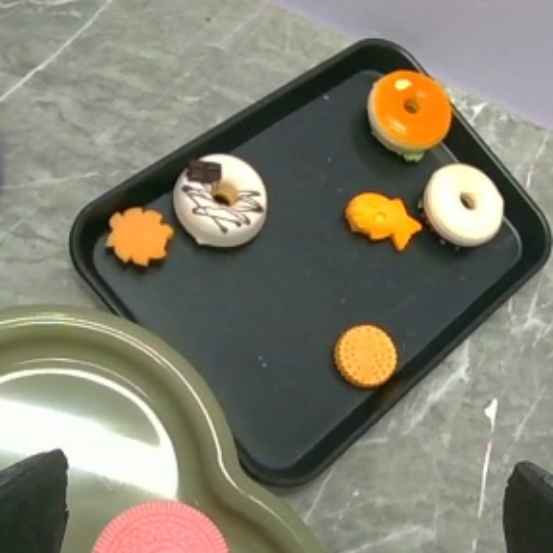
Suppose the white donut @ column 467, row 205 is rotated so it points at the round biscuit. Does it then point left or right in the camera's view?
Answer: left
In pixel coordinates with the origin at the top-left and y increasing downward, which has the larger y value: the orange donut @ column 409, row 108 or the white donut @ column 467, row 205?
Answer: the white donut
Suppose a toss meant for the chocolate-striped donut @ column 220, row 201 hit the white donut @ column 467, row 205 instead. Did it go wide to the right or left of the target, as seen by the camera?
Answer: right
Taking the top-left corner as the origin, which would have the minimum y pixel coordinate, the chocolate-striped donut @ column 220, row 201 or the round biscuit?
Answer: the chocolate-striped donut
If the orange donut @ column 409, row 108 had been mistakenly moved to exactly where the chocolate-striped donut @ column 220, row 201 is, which way would it need to go back in the image, right or left?
Answer: right
If the image were mirrored left to right before planning, on which side, right or left, would the round biscuit appear?
Answer: left
